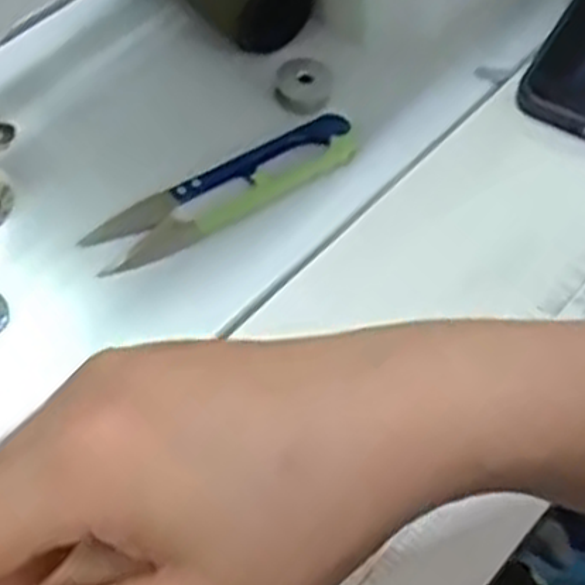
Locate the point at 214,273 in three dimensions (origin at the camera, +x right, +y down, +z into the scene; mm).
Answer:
(-31, -8, 419)

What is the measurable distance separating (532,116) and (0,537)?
0.298 metres

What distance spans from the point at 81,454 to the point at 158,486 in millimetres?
20

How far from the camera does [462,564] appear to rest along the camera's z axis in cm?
32.2

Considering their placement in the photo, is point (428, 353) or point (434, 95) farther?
point (434, 95)

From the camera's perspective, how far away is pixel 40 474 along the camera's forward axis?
0.244 metres

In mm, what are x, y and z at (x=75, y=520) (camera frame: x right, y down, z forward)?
(-49, 52, 243)

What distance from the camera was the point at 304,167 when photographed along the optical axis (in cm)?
43.2

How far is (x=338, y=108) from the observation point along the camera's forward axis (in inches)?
17.52

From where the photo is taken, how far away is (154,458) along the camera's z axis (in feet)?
0.784

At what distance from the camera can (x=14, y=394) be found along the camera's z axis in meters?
0.369

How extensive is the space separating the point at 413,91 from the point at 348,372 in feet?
0.742

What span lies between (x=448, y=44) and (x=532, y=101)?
4.4 centimetres

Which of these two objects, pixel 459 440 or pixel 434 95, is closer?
pixel 459 440

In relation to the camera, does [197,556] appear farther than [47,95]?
No

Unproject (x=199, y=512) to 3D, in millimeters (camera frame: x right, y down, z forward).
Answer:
(-21, 48, 238)

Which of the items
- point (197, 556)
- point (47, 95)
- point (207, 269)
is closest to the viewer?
point (197, 556)

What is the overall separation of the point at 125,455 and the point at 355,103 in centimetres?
24.1

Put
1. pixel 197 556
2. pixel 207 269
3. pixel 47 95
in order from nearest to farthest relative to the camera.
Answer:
pixel 197 556
pixel 207 269
pixel 47 95

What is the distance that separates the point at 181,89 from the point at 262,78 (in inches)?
1.39

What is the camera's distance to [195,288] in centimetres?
41.7

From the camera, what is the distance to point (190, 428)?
0.792 ft

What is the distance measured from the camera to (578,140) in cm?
44.7
